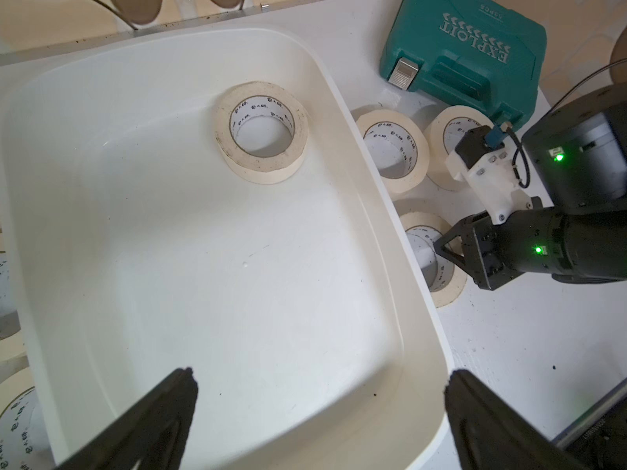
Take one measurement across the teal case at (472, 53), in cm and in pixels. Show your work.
True size ≈ 23.6 cm
Opposite edges: (393, 24), (539, 79)
Size in the image = √((539 − 393)² + (79 − 24)²) = 156 px
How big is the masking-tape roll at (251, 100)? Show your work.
True size ≈ 12.4 cm
Opposite edges: (261, 82), (261, 183)
Size in the image = 183 − 82 = 101 px
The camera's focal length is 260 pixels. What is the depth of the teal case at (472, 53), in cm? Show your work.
Depth = focal length × true size ÷ size in the image = 260 × 23.6 ÷ 156 = 39.3 cm
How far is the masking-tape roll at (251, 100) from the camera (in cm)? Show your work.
Depth = focal length × true size ÷ size in the image = 260 × 12.4 ÷ 101 = 31.9 cm
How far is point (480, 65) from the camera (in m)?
0.390
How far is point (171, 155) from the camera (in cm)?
33.8
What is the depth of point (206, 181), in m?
0.338
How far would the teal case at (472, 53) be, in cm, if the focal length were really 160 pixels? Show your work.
Depth = focal length × true size ÷ size in the image = 160 × 23.6 ÷ 156 = 24.2 cm
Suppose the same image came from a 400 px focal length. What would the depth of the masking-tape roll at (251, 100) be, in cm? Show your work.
Depth = focal length × true size ÷ size in the image = 400 × 12.4 ÷ 101 = 49.1 cm
